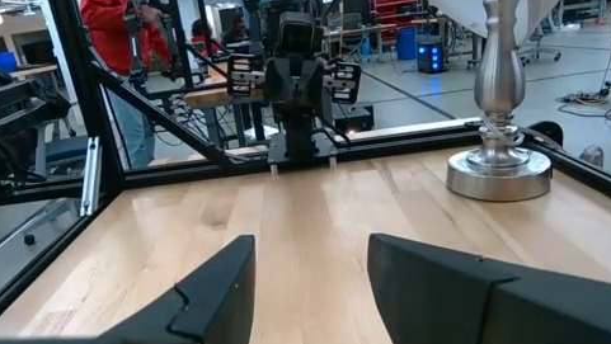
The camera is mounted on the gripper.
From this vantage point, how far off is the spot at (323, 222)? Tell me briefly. Somewhere near 0.541 metres.
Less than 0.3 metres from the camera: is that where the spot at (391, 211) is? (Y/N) N
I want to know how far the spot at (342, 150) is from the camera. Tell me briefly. Estimated at 0.765 metres.
